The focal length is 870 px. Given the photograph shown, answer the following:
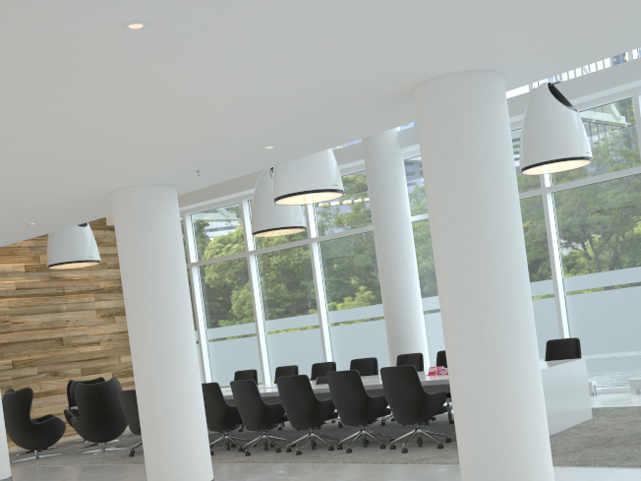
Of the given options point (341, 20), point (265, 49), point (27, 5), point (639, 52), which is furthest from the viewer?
point (639, 52)

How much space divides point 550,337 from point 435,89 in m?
8.21

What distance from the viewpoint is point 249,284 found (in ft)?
57.5

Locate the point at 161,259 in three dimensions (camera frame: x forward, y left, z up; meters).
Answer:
(8.65, 1.56, -0.19)

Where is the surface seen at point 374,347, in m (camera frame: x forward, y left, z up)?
(15.67, -0.97, -1.94)

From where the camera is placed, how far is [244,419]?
1097cm

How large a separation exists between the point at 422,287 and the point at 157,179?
7.42 metres

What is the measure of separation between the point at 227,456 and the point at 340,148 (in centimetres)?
646

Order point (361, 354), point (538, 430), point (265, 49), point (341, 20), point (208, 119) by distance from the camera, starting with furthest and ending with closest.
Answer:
point (361, 354)
point (208, 119)
point (538, 430)
point (265, 49)
point (341, 20)

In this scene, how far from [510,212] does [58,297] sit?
535 inches

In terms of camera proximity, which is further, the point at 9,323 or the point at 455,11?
the point at 9,323

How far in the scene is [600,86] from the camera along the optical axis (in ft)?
40.7

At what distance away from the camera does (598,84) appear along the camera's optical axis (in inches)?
489

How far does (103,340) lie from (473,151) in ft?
45.6

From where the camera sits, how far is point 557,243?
13.4m

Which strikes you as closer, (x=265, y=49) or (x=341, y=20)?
(x=341, y=20)

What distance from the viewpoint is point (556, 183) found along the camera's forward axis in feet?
44.0

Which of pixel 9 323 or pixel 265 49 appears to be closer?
pixel 265 49

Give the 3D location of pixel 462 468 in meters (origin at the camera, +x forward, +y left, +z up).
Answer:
(6.10, -1.02, -1.63)

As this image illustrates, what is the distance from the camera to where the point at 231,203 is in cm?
1763

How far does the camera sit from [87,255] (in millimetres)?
14716

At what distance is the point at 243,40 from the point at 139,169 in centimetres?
328

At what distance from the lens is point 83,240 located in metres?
14.7
